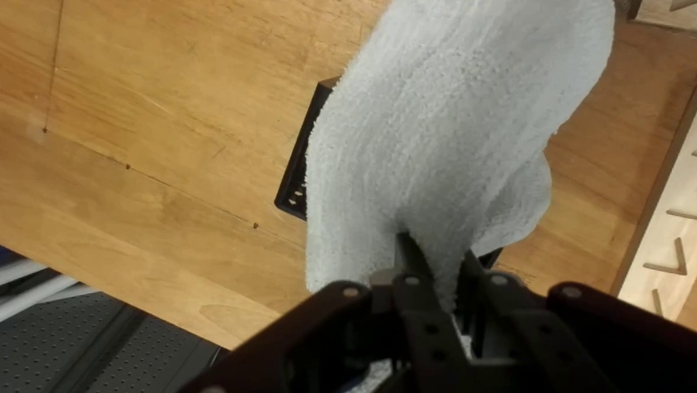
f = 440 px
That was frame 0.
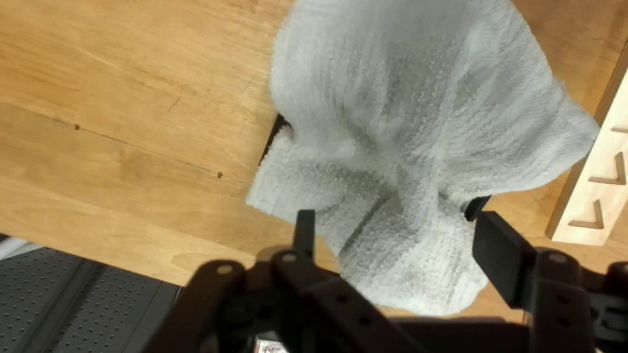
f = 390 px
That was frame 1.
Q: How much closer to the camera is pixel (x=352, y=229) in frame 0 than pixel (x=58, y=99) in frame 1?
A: 7.2 in
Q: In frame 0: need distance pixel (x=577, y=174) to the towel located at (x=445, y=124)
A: about 10.3 in
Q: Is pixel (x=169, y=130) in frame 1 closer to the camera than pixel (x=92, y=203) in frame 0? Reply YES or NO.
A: YES
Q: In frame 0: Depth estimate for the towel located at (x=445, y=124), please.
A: about 5.8 in
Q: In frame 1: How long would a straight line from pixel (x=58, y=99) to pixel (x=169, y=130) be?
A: about 3.8 in
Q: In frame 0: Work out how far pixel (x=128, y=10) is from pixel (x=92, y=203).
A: about 7.4 in
